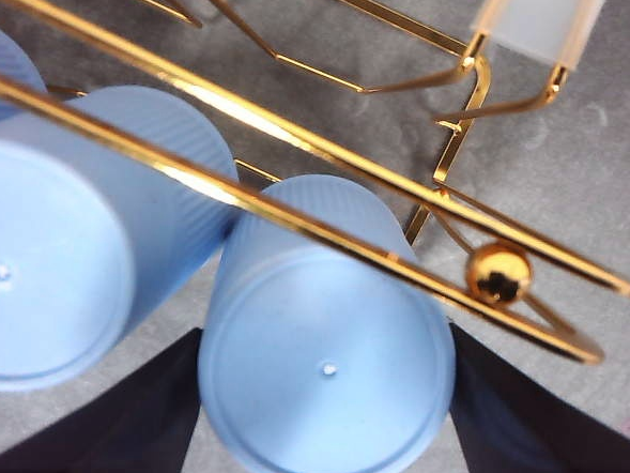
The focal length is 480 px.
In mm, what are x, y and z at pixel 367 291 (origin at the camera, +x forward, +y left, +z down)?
(100, -11, 11)

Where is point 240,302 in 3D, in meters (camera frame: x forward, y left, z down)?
(0.100, 0.015, 0.014)

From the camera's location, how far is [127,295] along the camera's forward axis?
0.341ft

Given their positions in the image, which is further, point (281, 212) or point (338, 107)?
point (338, 107)

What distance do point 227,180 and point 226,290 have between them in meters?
0.023

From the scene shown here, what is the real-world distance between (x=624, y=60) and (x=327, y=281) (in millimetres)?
203

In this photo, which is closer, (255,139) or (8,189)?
(8,189)

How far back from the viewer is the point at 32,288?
103mm

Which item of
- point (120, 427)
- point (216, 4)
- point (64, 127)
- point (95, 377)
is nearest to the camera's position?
point (120, 427)

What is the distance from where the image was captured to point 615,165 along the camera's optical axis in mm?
229

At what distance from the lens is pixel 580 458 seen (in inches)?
2.70

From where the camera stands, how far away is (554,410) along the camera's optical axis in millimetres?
81

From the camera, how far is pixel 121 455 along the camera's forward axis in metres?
0.081

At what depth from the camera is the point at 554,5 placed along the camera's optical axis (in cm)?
8.3

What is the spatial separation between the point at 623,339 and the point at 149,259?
0.245 m

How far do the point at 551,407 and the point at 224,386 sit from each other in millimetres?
63

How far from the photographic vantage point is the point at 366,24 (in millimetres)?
222

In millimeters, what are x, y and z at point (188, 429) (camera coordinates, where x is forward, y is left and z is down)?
(110, 28, 44)

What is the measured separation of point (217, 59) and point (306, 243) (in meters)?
0.162

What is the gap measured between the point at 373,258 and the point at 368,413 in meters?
0.035

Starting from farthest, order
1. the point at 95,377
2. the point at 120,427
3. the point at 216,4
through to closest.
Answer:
the point at 95,377, the point at 216,4, the point at 120,427

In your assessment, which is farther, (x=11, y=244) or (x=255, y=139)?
(x=255, y=139)

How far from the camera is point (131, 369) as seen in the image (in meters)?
0.275
